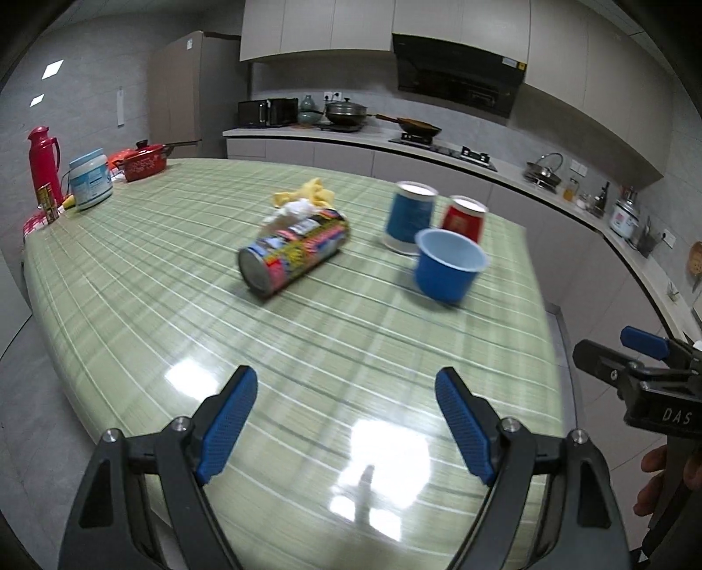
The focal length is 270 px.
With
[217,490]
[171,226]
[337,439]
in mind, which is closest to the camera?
[217,490]

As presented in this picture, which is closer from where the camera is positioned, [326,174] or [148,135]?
[326,174]

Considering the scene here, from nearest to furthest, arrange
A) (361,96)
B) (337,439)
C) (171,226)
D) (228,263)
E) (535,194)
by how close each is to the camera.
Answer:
1. (337,439)
2. (228,263)
3. (171,226)
4. (535,194)
5. (361,96)

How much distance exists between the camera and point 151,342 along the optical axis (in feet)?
0.644

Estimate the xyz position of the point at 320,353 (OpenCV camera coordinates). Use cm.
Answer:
(-1.7, 4.5, 21.4)

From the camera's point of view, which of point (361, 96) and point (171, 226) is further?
point (361, 96)

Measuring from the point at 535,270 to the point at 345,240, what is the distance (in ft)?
5.820

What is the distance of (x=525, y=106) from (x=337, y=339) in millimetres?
2196

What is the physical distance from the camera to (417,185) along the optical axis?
328mm

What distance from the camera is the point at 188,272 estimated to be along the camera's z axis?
276mm

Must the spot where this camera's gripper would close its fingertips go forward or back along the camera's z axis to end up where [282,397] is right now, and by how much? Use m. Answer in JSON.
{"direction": "forward", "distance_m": 0.049}

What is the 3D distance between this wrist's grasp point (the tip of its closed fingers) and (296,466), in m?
0.075

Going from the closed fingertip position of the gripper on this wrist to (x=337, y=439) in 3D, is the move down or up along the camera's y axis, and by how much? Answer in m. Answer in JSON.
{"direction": "down", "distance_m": 0.058}

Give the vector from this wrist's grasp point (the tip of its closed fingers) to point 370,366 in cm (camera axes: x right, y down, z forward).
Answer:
(2.3, 1.9, 7.8)

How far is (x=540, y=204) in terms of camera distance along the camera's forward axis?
122.5 cm

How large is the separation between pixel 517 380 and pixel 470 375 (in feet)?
0.173

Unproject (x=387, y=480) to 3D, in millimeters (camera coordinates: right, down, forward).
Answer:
(28, 114, 139)

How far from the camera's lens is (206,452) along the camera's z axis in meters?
0.062

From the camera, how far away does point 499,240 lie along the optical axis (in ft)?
1.372

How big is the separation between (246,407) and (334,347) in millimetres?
125

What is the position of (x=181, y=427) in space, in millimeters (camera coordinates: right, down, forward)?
(-51, 41, 67)

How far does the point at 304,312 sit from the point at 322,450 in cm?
12.9

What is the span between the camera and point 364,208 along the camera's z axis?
1.466ft

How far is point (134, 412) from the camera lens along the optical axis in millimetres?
144

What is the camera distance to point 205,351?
201 mm

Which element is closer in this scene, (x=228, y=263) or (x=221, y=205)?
(x=228, y=263)

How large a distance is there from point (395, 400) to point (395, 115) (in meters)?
2.183
